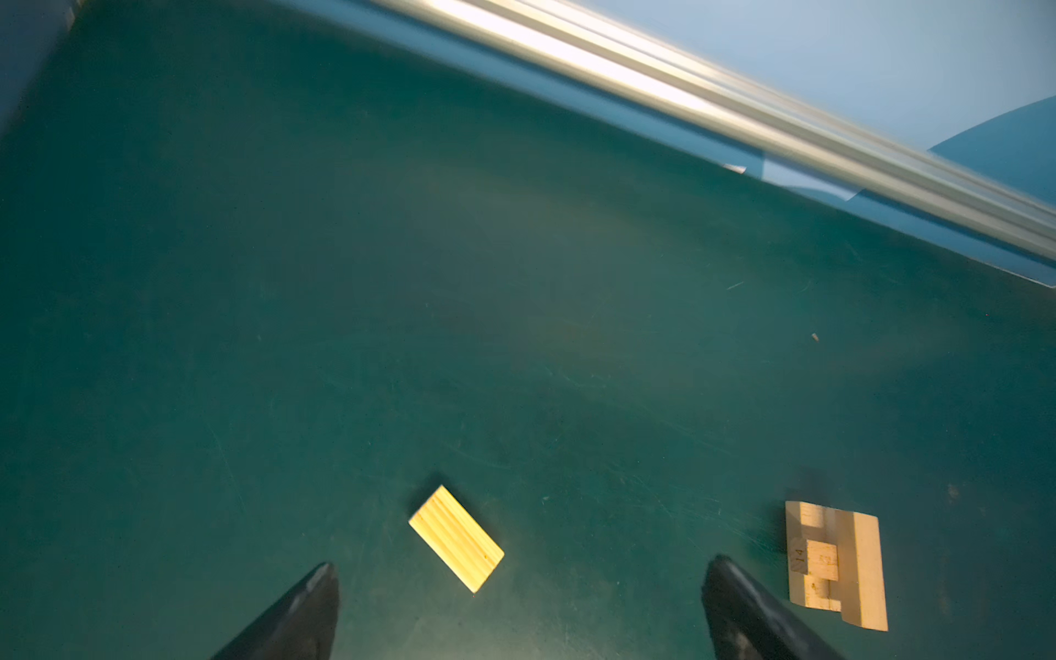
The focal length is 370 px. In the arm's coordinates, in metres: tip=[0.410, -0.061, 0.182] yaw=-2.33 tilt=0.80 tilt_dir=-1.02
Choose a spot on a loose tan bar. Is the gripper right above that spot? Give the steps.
Loose tan bar: at (455, 538)
Spot straight below the gripper: (454, 524)
Gap right in the picture ≈ 0.001 m
Gap up in the picture ≈ -0.009 m
Picture right, in the arm's axes = (cos(yaw), sin(yaw)) = (cos(-2.33), sin(-2.33)) = (-0.688, -0.725)
Picture up, in the arm's axes = (-sin(yaw), cos(yaw)) = (0.725, -0.688)
Move = gap right × picture right + gap up × picture up = 0.001 × (-0.688, -0.725) + (-0.009) × (0.725, -0.688) = (-0.007, 0.005) m
New position = tip + move = (0.410, -0.061) + (-0.007, 0.005) = (0.403, -0.056) m
Distance to move = √((-0.007)² + 0.005²) = 0.009 m
Lined up (within 0.02 m)? 0.009 < 0.02, so yes
